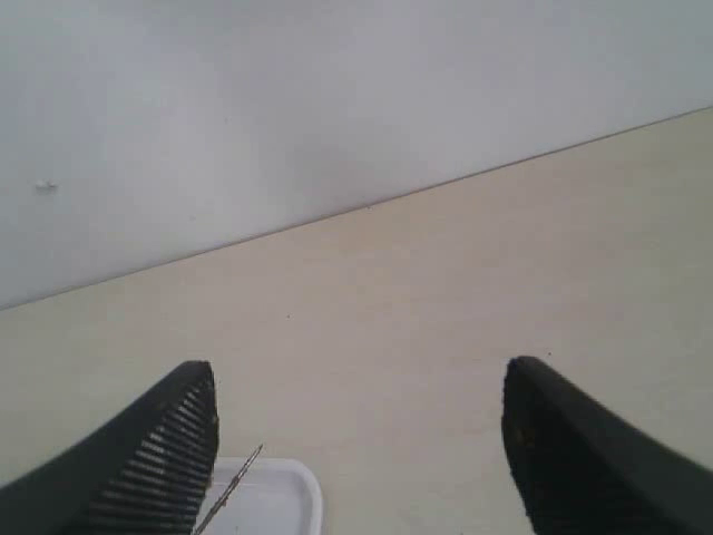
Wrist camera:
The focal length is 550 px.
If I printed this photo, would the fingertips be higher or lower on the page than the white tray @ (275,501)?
higher
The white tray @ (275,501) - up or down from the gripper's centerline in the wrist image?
down
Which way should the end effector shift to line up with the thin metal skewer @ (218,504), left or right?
left
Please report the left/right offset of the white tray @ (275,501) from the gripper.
left: 2.0in
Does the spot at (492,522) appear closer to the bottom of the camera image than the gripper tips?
yes
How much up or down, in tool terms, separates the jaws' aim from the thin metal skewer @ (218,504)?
down: 8.4in
